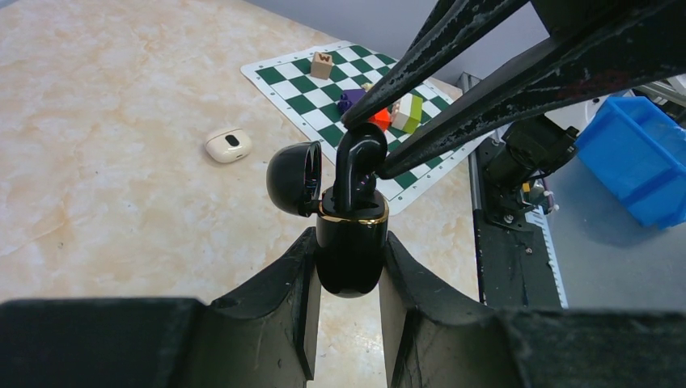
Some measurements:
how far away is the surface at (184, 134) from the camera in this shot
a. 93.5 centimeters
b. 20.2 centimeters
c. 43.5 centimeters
c. 43.5 centimeters
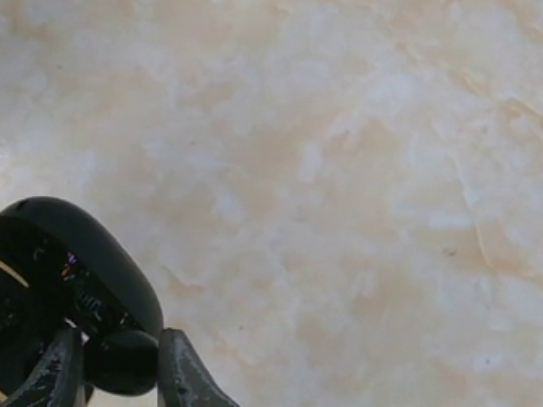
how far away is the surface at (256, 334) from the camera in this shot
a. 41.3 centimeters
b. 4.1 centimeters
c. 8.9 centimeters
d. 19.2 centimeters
a. 41.3 centimeters
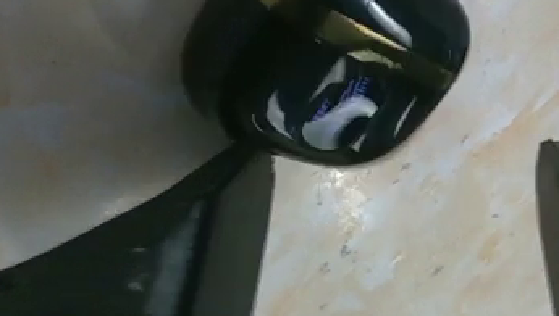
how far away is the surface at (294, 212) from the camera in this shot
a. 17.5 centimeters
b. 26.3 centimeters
a. 17.5 centimeters
